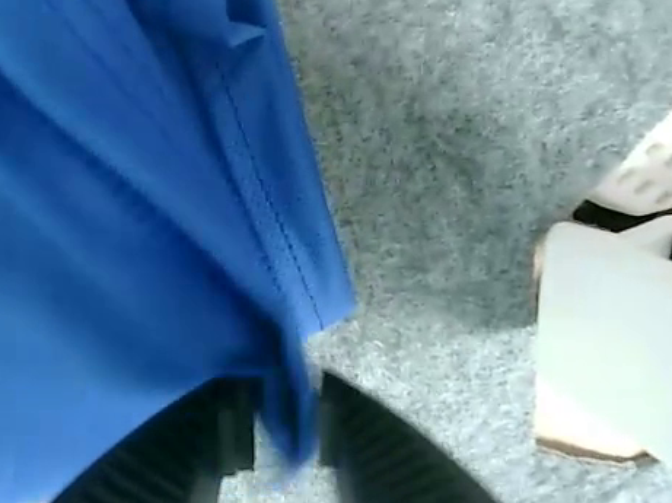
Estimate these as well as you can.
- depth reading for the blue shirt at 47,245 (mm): 125
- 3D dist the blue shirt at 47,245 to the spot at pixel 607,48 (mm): 137
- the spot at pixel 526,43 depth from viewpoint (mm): 161
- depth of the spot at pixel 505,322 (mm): 178
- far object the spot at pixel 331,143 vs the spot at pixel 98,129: spot at pixel 331,143
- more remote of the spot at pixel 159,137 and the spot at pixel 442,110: spot at pixel 442,110
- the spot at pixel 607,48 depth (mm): 166
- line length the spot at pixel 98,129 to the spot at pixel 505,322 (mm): 115
